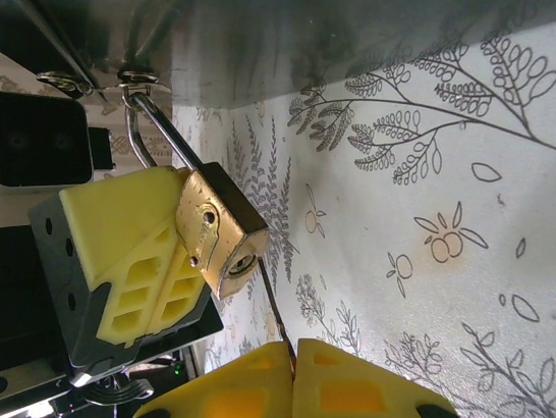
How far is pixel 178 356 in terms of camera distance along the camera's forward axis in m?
0.446

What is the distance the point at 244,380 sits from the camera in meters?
0.072

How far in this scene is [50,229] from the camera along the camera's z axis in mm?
137

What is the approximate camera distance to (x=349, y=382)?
0.070 meters

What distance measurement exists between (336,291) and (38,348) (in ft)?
0.375

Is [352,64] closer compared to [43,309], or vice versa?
[352,64]

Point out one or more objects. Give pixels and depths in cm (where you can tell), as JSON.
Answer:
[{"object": "padlock", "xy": [218, 232], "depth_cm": 10.4}, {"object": "key", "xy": [273, 298]}]

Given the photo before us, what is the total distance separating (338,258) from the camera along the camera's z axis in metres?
0.121

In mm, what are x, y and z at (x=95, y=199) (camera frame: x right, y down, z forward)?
(-55, -3, 121)

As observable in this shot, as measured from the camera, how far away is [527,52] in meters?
0.061

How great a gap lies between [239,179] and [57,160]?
0.092 metres

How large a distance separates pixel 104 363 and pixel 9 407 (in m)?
0.034

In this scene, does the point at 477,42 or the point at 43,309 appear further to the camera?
the point at 43,309

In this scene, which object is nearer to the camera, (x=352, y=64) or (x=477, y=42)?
(x=477, y=42)

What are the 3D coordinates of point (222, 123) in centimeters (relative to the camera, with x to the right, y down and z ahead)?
(-3.8, -5.8, 27.2)

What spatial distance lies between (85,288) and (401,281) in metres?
0.090

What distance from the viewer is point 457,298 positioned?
0.076 m

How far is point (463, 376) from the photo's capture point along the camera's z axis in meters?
0.075
